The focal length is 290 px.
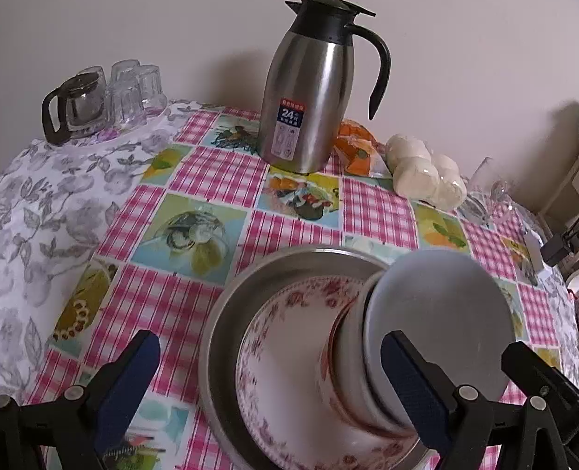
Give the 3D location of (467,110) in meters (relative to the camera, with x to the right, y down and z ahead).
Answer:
(0.406, -0.286, 0.510)

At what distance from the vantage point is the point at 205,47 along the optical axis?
479 mm

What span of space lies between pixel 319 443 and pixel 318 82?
403 mm

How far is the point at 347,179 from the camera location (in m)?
0.462

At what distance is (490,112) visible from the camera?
49.8 centimetres

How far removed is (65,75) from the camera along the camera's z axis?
484 mm

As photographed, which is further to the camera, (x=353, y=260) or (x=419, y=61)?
(x=419, y=61)

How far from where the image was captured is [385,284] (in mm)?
153

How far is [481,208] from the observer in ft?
1.512

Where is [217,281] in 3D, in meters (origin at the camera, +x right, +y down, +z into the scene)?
(-0.076, 0.049, 0.295)

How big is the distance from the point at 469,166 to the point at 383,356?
691 millimetres

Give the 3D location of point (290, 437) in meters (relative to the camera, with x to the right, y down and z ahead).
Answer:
(0.004, 0.153, 0.178)

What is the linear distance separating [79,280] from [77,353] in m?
0.087

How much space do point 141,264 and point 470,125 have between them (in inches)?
27.54

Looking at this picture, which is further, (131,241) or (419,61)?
(419,61)

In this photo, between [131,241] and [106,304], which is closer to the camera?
[106,304]

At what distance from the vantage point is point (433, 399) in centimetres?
6.6

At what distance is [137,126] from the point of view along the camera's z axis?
0.441 metres

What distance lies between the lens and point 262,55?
1.617 ft

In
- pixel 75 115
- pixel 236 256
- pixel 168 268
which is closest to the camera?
pixel 168 268

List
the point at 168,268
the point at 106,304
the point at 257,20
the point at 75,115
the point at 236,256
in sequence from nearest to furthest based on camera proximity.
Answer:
the point at 106,304 < the point at 168,268 < the point at 236,256 < the point at 75,115 < the point at 257,20

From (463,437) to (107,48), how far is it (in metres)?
0.784

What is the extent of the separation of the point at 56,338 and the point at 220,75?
55.5 cm
